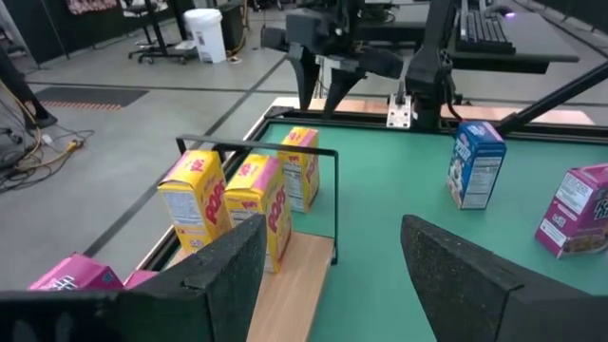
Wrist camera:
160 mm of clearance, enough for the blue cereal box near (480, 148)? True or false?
true
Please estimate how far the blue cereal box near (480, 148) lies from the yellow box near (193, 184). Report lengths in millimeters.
377
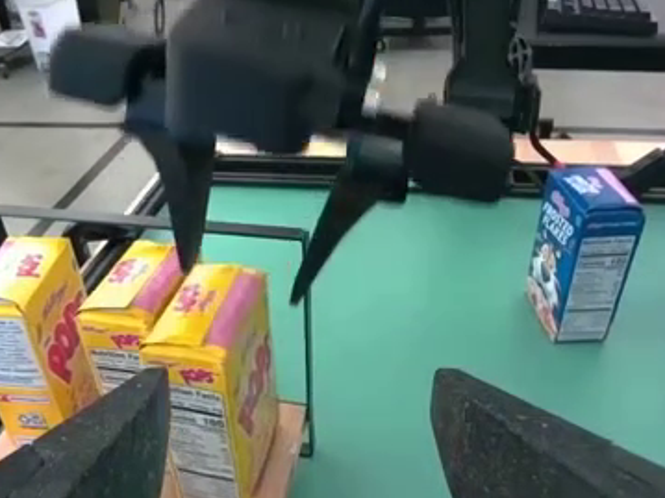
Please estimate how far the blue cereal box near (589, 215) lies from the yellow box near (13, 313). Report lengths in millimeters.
379
